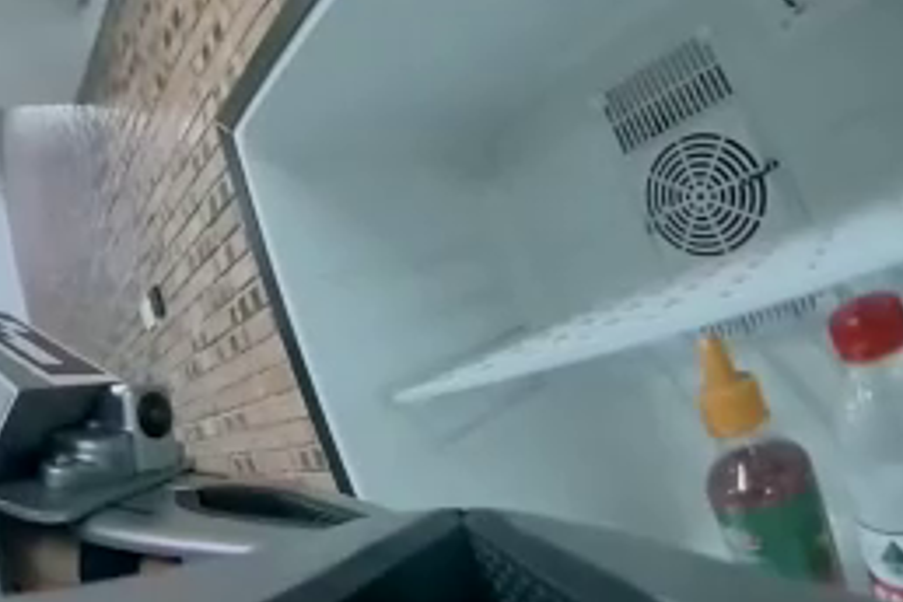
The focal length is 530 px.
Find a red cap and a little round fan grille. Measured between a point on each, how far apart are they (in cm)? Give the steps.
Red cap: at (869, 327), depth ≈ 17.1 cm
Little round fan grille: at (705, 183), depth ≈ 32.0 cm
Gap across the image ≈ 6.9 cm
Depth gap = 32.0 − 17.1 = 14.9 cm
Total distance = √(gap across the image² + depth gap²) = √(6.9² + 14.9²) = 16.4 cm
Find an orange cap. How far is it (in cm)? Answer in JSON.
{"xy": [729, 393], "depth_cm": 23.0}
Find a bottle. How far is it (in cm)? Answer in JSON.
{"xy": [768, 505], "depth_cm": 21.6}
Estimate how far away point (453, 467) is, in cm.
33.8
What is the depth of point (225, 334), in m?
1.191
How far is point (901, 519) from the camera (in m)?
0.155
